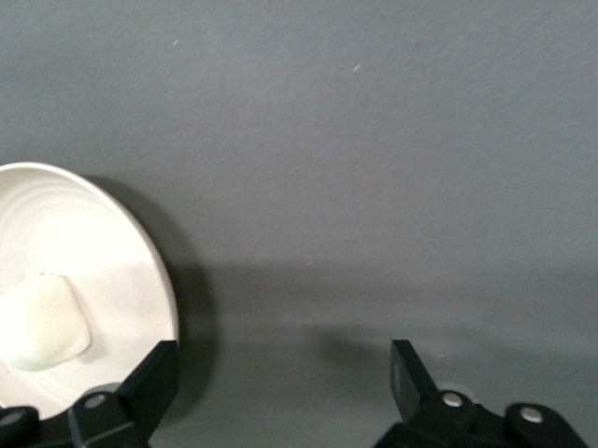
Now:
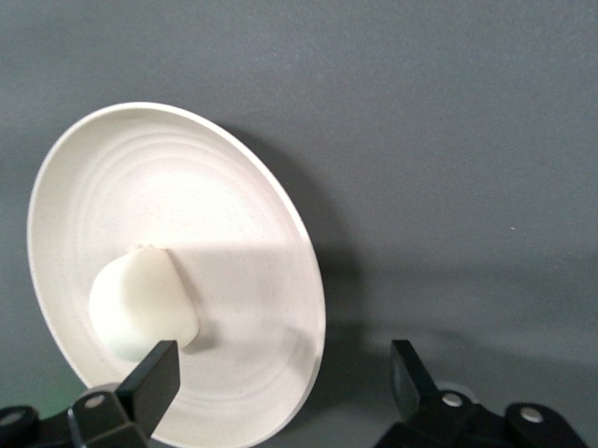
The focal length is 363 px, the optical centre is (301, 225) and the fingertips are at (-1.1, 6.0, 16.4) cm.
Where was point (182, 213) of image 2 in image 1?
[76, 246]
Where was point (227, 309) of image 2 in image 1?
[114, 324]
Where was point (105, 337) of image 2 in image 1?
[7, 353]
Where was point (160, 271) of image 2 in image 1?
[58, 294]
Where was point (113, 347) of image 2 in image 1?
[15, 361]
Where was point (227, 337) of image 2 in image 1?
[115, 347]
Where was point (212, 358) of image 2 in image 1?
[104, 366]
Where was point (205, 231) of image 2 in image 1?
[94, 261]
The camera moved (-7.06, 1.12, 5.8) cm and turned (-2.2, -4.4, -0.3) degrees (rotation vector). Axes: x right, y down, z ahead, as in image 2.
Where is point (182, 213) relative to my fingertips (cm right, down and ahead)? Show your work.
Match in image 1: (76, 246)
Lens distortion: small
With the camera's turn undone = (76, 246) rotated by (2.2, 4.4, 0.3) degrees = (113, 230)
Shift in x = 113 - 182 = -69 px
Pixels from centre = 113 - 301 = -188 px
Depth = (focal length × move right - pixels from centre × move ahead) / shift = (363 × (-7.06) - (-188) × 5.8) / (-69) = (-2562.78 - (-1090.4)) / (-69) = -1472.38 / (-69) = 21.3 cm
Right of the camera = (x - centre x) × depth / focal length = (182 - 301) × 21.3 / 363 = -7.0 cm
Down from the camera = (y - centre y) × depth / focal length = (213 - 225) × 21.3 / 363 = -0.7 cm
Offset = (right, down, depth) - fingertips = (-7.0, -0.7, 21.3) - (-1.1, 6.0, 16.4) = (-5.9, -6.7, 4.9) cm
Is that point where the fingertips would close? no
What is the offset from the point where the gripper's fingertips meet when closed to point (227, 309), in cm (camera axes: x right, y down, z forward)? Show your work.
Match in image 1: (114, 324)
Lens distortion: small
With the camera's turn undone = (114, 324) rotated by (2.2, 4.4, 0.3) degrees = (149, 305)
Shift in x = 149 - 227 = -78 px
Pixels from centre = 149 - 301 = -152 px
Depth = (focal length × move right - pixels from centre × move ahead) / shift = (363 × (-7.06) - (-152) × 5.8) / (-78) = (-2562.78 - (-881.6)) / (-78) = -1681.18 / (-78) = 21.6 cm
Right of the camera = (x - centre x) × depth / focal length = (227 - 301) × 21.6 / 363 = -4.4 cm
Down from the camera = (y - centre y) × depth / focal length = (309 - 225) × 21.6 / 363 = 5.0 cm
Offset = (right, down, depth) - fingertips = (-4.4, 5.0, 21.6) - (-1.1, 6.0, 16.4) = (-3.3, -1.0, 5.2) cm
Is that point where the fingertips would close? no
